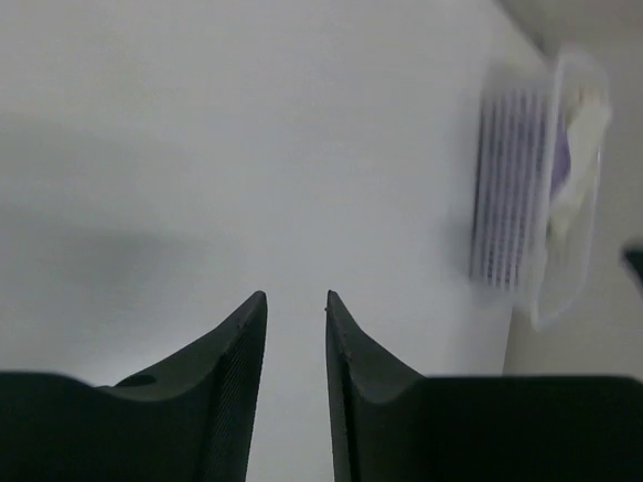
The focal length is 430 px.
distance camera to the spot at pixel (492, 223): 58.8 cm
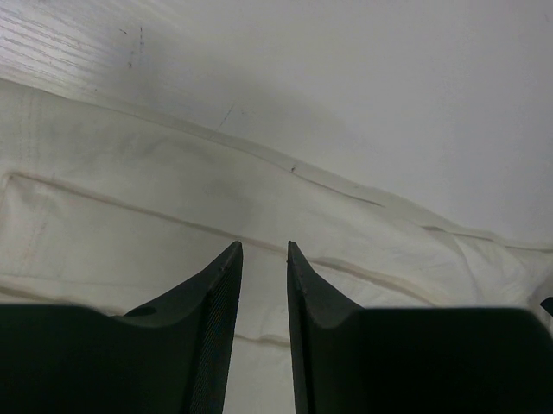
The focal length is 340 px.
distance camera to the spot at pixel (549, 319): 38.5 cm
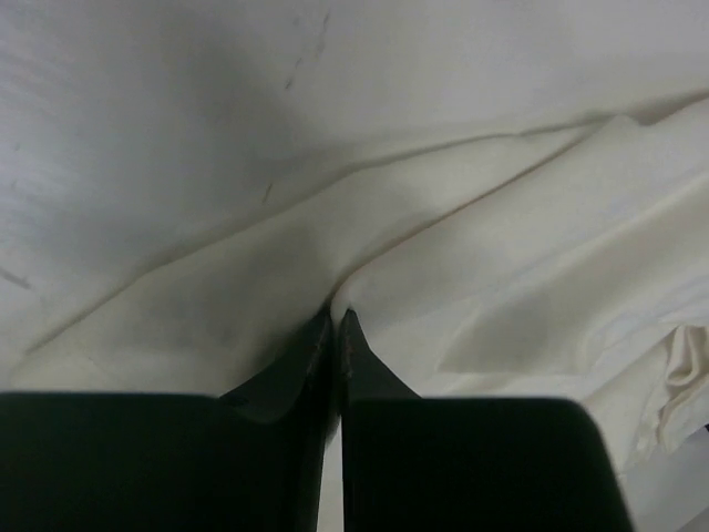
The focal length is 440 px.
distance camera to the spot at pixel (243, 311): 13.4 cm
